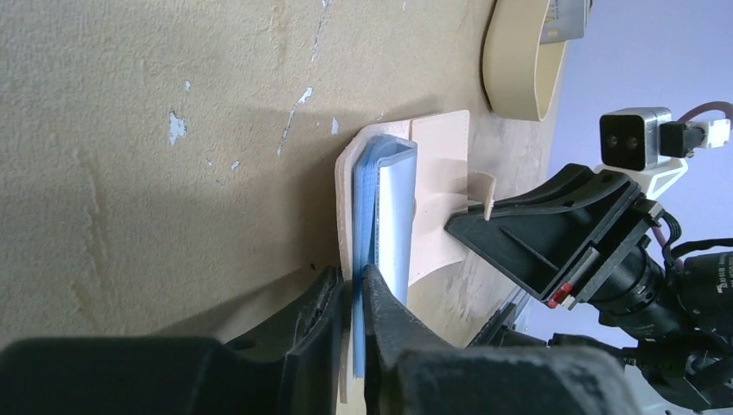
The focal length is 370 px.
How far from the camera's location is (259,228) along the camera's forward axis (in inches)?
5.41

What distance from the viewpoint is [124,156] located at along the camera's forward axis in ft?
0.311

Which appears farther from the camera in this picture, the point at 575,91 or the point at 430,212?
the point at 575,91

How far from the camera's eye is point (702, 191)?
581 mm

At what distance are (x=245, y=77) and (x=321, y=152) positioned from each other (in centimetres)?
4.6

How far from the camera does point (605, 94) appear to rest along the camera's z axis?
639 millimetres

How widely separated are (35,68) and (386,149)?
10.4 centimetres

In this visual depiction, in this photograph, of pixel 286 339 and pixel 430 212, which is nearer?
pixel 286 339

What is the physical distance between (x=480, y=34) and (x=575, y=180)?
0.132m

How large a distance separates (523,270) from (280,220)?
0.577 ft

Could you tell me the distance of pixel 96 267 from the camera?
0.094 m

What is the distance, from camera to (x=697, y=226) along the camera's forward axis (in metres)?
0.590

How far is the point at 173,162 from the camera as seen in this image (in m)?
0.106

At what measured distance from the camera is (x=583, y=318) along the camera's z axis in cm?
71.5

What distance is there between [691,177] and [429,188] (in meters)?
0.602

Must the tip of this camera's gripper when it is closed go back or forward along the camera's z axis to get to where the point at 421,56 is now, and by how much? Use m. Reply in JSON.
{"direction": "forward", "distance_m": 0.066}

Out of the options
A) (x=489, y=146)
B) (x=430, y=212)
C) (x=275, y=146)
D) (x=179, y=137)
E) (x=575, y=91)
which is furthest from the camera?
(x=575, y=91)

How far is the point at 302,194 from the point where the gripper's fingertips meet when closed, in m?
0.038

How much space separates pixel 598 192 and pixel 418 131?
0.128m

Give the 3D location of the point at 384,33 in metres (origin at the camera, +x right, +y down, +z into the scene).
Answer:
(0.006, -0.087, 0.180)

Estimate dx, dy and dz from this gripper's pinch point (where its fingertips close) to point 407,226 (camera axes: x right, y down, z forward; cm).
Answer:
(2.3, -1.8, 1.6)

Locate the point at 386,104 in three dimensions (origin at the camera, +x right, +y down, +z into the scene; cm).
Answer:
(0.8, -5.6, 19.3)

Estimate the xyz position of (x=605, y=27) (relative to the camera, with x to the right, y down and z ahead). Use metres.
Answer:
(0.398, -0.314, 0.627)

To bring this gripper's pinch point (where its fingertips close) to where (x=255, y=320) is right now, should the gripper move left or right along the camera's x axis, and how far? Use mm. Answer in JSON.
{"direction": "left", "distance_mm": 38}

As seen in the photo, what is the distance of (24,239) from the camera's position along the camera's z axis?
0.081 meters

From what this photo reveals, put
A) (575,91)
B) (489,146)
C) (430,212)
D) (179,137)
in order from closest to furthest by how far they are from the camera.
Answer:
(179,137), (430,212), (489,146), (575,91)

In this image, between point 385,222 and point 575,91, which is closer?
point 385,222
